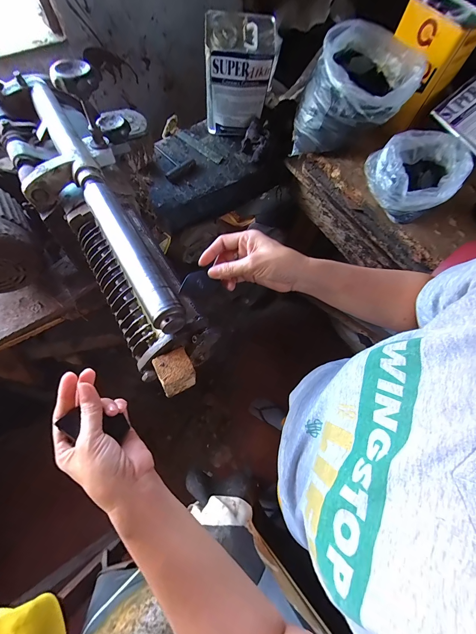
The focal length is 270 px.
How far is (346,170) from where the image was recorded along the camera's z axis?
0.710m

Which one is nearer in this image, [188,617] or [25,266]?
[188,617]

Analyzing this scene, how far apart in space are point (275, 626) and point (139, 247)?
0.418 metres

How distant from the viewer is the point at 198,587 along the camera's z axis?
23.4 centimetres

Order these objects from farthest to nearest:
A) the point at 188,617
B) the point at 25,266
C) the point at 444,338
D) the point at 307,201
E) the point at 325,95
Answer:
the point at 307,201 > the point at 325,95 > the point at 25,266 > the point at 188,617 > the point at 444,338

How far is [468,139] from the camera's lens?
65.8 cm

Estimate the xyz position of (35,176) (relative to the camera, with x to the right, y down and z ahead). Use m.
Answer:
(-0.300, -0.209, 0.395)

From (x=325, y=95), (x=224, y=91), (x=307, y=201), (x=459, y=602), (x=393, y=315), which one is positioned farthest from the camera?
(x=307, y=201)

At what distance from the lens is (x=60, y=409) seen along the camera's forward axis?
27.0 centimetres

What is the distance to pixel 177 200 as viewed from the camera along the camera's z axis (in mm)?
736

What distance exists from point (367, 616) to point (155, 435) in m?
1.159

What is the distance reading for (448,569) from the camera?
147mm

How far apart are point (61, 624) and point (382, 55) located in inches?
50.75

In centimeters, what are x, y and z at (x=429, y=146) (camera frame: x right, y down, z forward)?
(45.6, -40.7, 63.5)

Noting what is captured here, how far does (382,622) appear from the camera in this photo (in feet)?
0.529

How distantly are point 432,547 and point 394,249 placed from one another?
64.3cm

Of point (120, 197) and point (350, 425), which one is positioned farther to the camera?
point (120, 197)

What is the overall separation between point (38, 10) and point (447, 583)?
128.6 cm

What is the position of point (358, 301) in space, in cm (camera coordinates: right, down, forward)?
(16.2, -2.0, 35.9)

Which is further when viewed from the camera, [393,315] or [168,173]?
[168,173]

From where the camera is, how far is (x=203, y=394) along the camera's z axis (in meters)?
1.258

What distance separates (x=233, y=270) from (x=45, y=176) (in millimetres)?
323

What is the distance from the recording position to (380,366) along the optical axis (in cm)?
24.9
